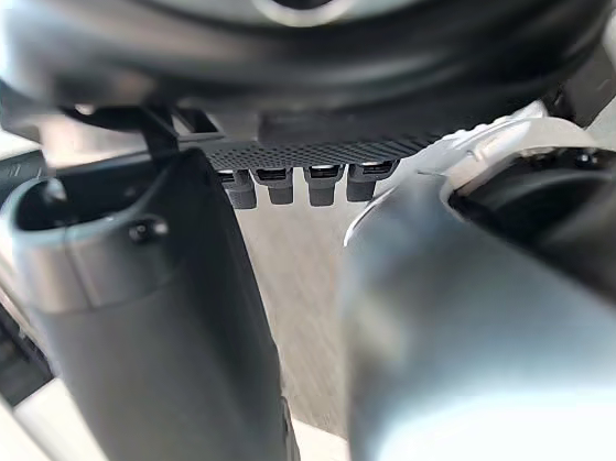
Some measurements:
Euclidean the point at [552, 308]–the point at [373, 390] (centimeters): 5
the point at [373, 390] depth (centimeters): 9
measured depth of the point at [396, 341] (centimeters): 9
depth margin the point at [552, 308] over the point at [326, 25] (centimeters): 4
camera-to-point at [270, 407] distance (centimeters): 7
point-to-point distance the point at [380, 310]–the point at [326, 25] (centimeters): 6
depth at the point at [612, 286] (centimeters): 8
